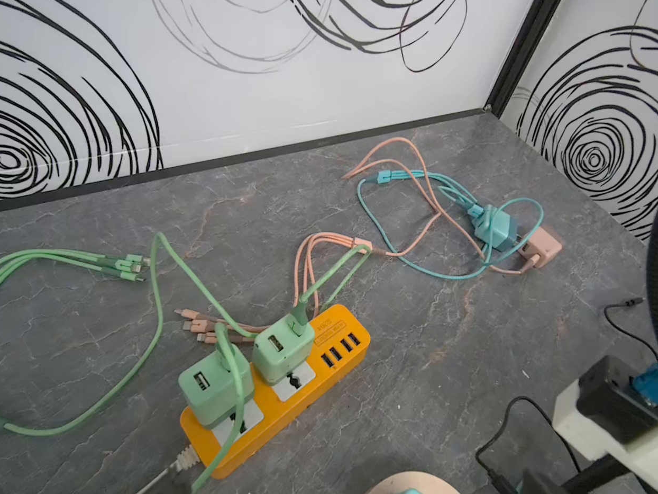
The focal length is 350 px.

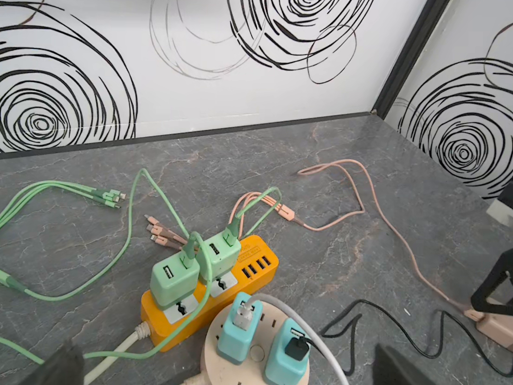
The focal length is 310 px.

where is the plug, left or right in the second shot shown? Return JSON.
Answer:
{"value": "left"}
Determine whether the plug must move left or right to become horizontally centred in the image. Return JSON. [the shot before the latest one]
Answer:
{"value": "right"}
